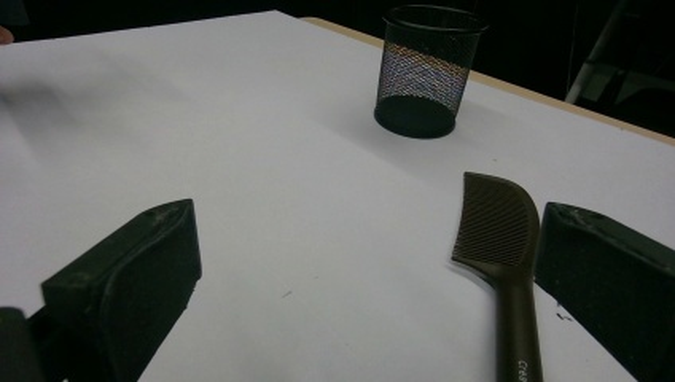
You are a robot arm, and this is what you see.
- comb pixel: x=499, y=239
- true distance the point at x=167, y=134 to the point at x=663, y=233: 40.0 centimeters
